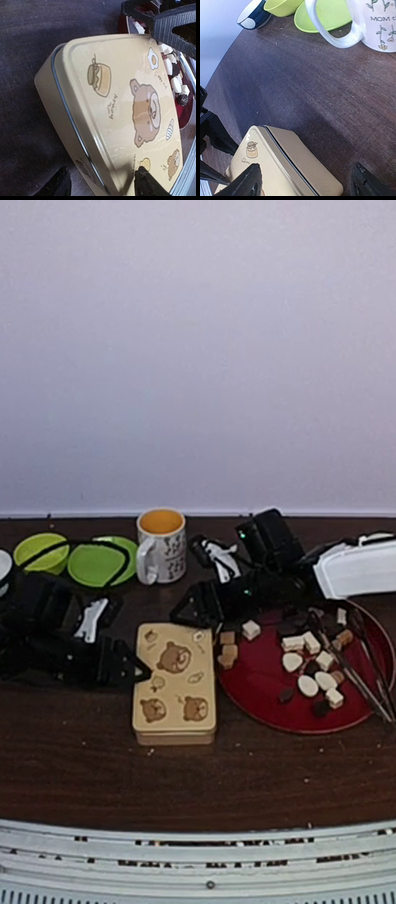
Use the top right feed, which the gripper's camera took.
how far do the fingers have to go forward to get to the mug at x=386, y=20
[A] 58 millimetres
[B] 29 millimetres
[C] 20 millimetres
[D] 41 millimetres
A
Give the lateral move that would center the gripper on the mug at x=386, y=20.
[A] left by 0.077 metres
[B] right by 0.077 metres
B
